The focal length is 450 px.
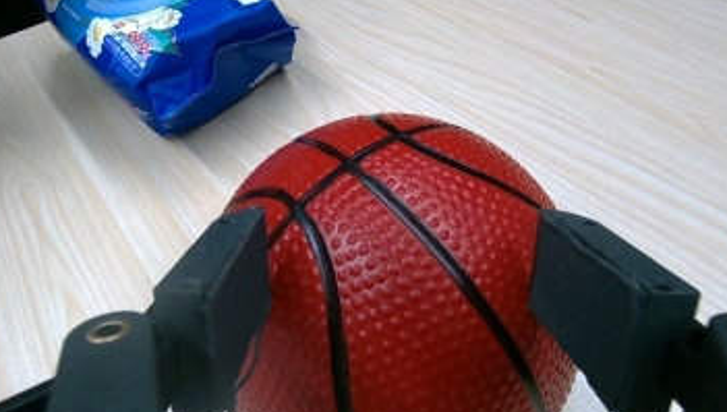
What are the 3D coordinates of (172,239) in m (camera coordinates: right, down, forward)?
(-0.108, 0.019, 0.255)

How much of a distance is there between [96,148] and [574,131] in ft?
1.046

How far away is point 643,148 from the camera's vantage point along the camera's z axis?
0.914 feet

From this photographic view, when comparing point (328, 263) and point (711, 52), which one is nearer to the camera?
point (328, 263)

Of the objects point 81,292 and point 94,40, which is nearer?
point 81,292

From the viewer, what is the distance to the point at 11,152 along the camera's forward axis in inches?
12.09

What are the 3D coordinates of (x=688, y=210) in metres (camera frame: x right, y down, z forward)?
(0.181, 0.002, 0.249)

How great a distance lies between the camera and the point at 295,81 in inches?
13.27

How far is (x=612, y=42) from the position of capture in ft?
1.143

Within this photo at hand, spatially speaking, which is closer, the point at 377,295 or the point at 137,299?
the point at 377,295

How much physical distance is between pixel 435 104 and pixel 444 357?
0.812ft

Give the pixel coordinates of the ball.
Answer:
(400, 292)

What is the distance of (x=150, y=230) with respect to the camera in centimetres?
25.9

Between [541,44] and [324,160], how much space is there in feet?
0.989

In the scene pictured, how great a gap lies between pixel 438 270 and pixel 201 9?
242 mm

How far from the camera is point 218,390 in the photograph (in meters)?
0.069

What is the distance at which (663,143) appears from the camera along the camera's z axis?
0.280 meters

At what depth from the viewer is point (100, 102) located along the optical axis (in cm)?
33.4
